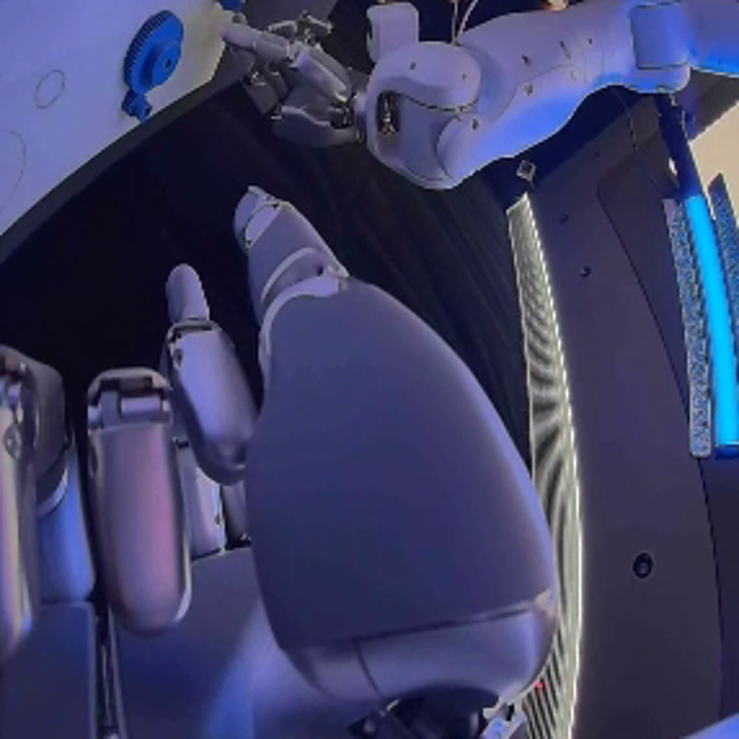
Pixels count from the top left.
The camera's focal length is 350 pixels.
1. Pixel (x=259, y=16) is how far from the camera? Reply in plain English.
35 centimeters or so.
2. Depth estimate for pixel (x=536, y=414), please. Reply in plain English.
Estimated at 164 centimeters.
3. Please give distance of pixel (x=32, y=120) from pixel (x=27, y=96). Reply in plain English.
I'd say 2 centimeters.
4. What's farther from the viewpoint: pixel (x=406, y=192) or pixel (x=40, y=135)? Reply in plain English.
That's pixel (x=406, y=192).
